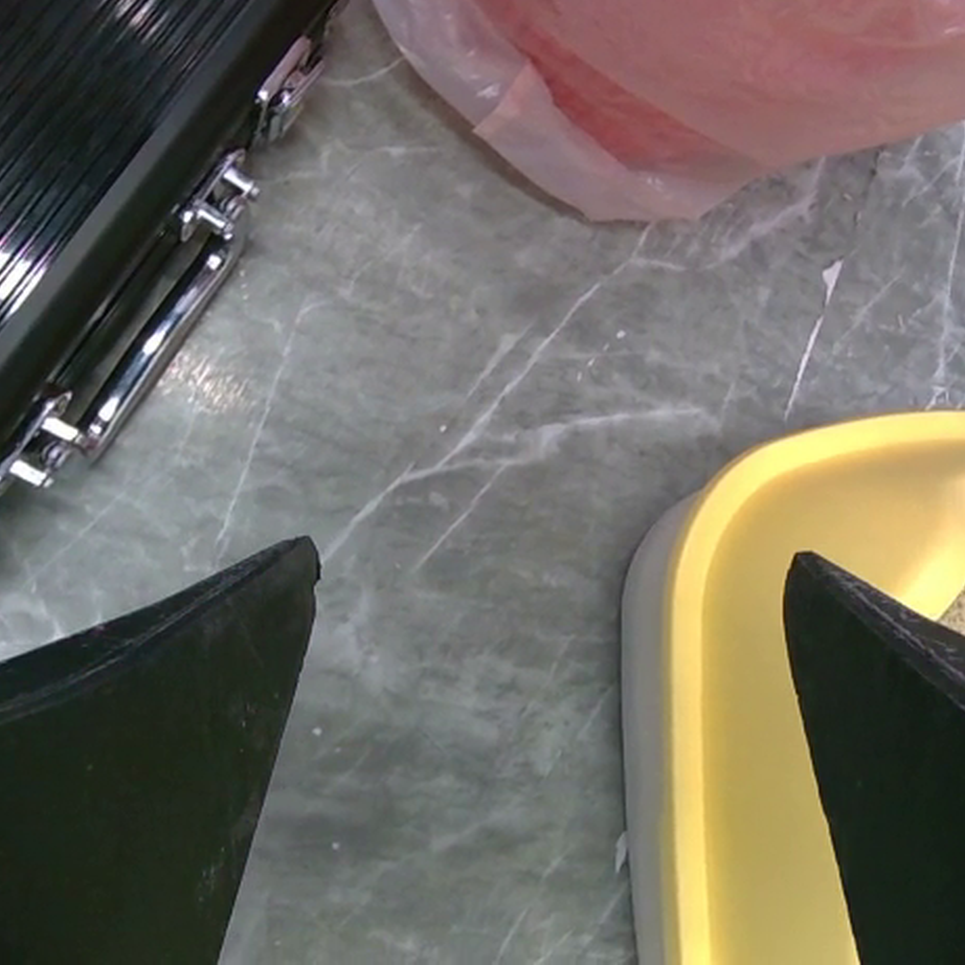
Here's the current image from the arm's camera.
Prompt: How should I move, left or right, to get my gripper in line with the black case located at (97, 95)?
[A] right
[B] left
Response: B

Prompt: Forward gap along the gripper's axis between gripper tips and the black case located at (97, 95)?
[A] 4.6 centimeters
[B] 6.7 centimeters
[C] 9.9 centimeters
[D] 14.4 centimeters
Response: D

